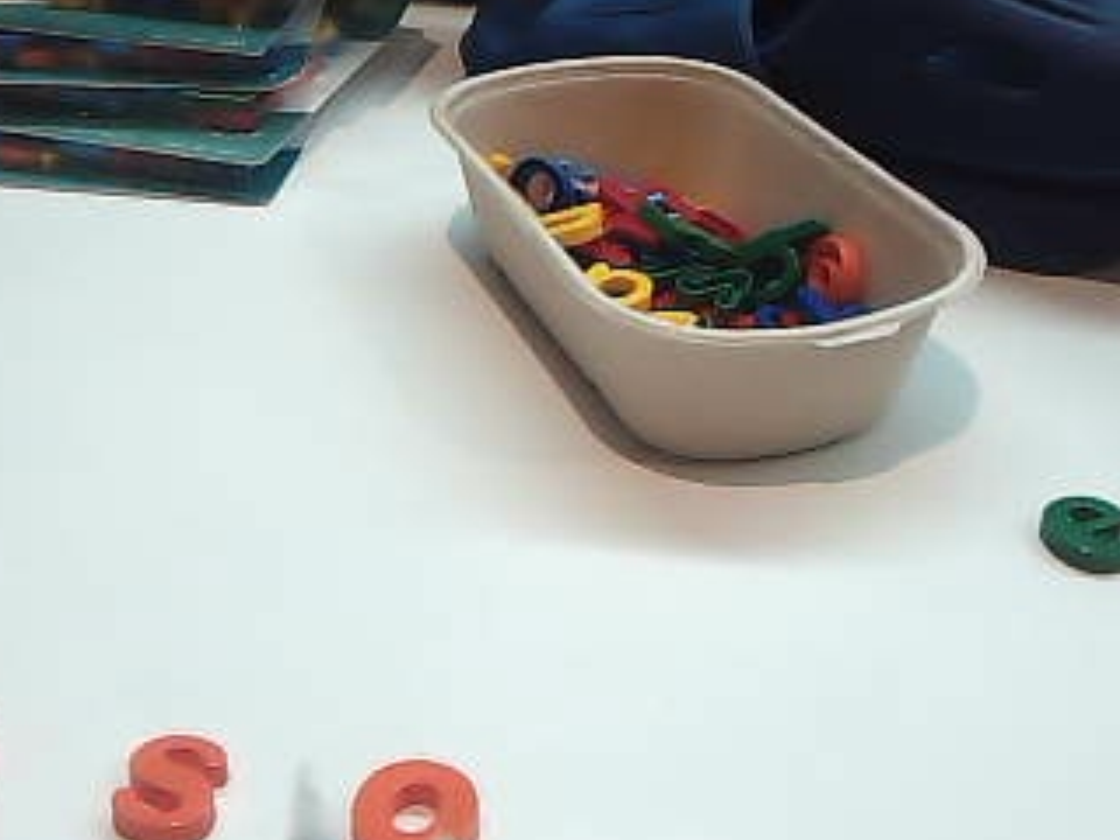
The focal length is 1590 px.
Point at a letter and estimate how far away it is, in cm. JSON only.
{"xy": [169, 810], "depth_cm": 30.5}
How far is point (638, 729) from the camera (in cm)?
32.9
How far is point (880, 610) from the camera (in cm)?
36.5
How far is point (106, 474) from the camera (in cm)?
40.4
